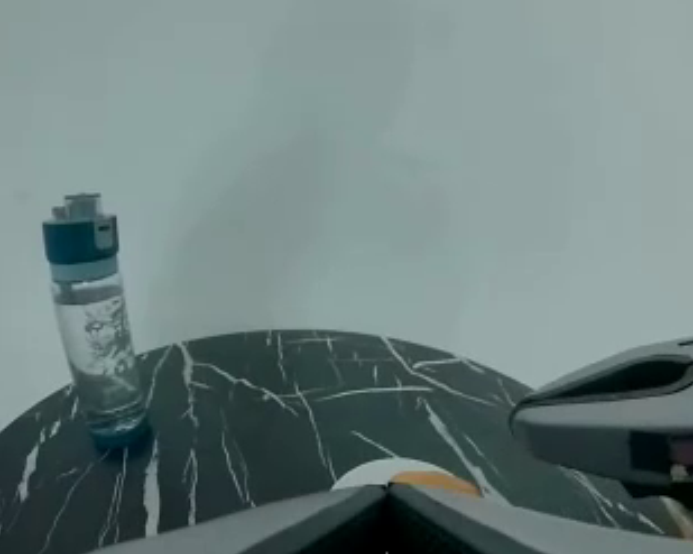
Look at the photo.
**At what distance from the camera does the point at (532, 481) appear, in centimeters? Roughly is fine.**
30

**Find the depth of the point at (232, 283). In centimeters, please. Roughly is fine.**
66

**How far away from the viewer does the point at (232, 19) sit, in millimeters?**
545

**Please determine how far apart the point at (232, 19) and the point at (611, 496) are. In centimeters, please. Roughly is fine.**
93

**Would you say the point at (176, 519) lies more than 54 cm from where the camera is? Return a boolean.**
false

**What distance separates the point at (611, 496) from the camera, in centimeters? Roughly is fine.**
27

